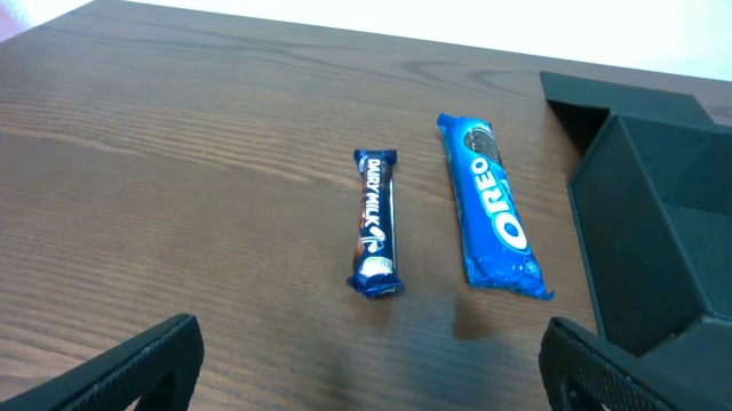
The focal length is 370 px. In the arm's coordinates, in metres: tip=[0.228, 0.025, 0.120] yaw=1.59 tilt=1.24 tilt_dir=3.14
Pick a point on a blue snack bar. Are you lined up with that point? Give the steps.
Blue snack bar: pixel (501, 266)
Where the gripper would land if lowered straight down: below the picture
Error right in the picture: about 0.094 m
Error up in the picture: about 0.099 m
Picture right, in the arm's axes = (cos(yaw), sin(yaw)) = (cos(1.59), sin(1.59)) = (-0.019, 1.000)
Picture up, in the arm's axes = (-sin(yaw), cos(yaw)) = (-1.000, -0.019)
Move = error right * picture right + error up * picture up = 0.094 * (-0.019, 1.000) + 0.099 * (-1.000, -0.019) = (-0.101, 0.092) m
New position = tip + move = (0.228, 0.025) + (-0.101, 0.092) = (0.127, 0.117) m
Distance to move = sqrt((-0.101)^2 + 0.092^2) = 0.137 m
Lined up (within 0.02 m)? 0.137 >= 0.02, so no
